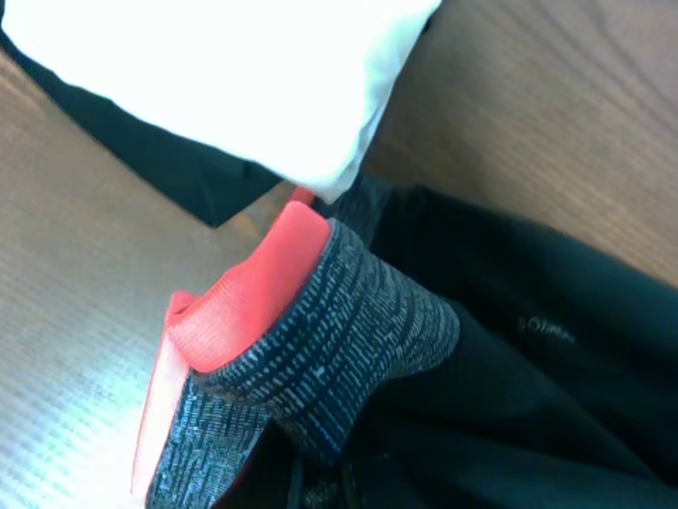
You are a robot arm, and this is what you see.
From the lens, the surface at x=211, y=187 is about 24.0 centimeters away.
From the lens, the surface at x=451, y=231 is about 26.4 centimeters away.
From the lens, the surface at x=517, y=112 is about 28.4 centimeters away.
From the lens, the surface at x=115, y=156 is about 23.9 centimeters away.
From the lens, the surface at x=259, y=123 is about 19.6 centimeters away.
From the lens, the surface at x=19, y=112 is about 23.2 centimeters away.
